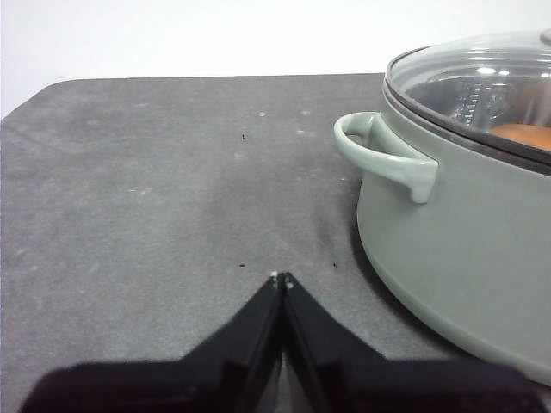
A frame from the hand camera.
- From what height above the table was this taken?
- 210mm
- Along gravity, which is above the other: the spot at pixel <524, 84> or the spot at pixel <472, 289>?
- the spot at pixel <524, 84>
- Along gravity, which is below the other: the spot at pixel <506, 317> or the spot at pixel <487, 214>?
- the spot at pixel <506, 317>
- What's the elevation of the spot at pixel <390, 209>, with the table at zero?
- 74mm
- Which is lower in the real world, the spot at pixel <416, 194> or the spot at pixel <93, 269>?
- the spot at pixel <93, 269>
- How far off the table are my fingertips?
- 112mm
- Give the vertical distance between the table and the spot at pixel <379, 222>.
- 57mm
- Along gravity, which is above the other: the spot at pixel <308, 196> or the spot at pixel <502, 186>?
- the spot at pixel <502, 186>
